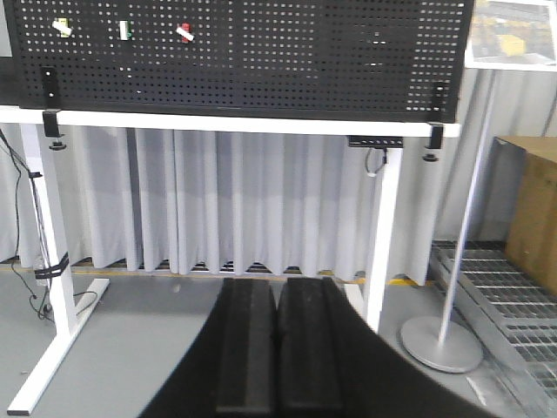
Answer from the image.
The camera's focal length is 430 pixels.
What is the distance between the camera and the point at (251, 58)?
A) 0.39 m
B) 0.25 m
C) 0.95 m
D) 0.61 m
C
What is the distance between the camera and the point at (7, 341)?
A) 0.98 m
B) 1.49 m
B
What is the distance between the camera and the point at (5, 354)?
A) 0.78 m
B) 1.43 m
B
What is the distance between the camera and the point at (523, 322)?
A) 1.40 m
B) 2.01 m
A
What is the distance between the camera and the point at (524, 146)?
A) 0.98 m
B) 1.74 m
B
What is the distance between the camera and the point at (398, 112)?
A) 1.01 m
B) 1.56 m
A
